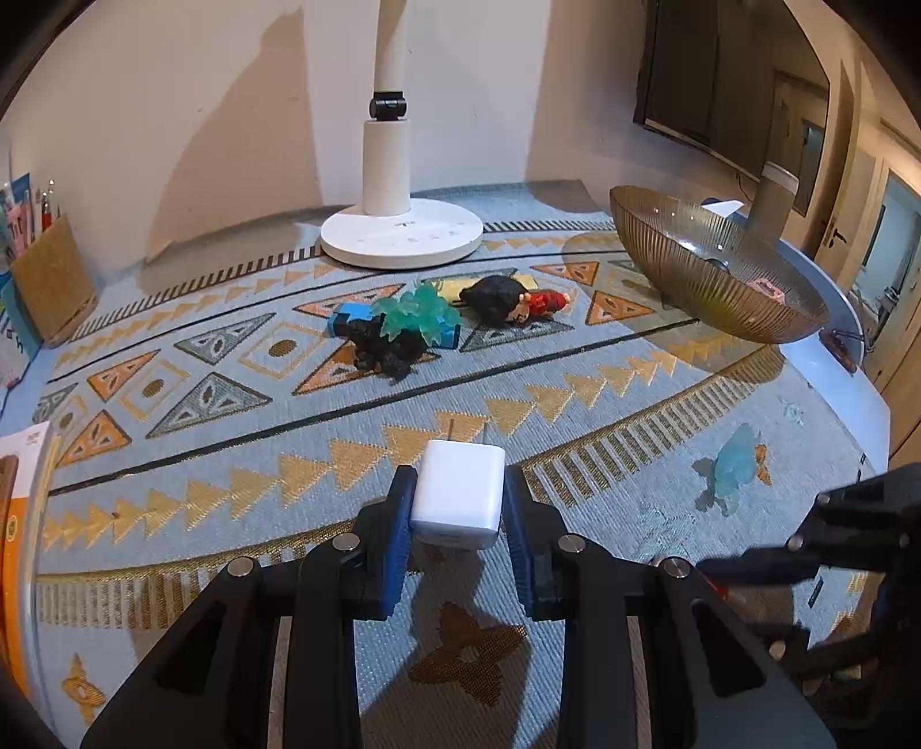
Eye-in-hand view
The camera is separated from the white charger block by 100 millimetres.
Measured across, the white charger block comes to 26 millimetres.
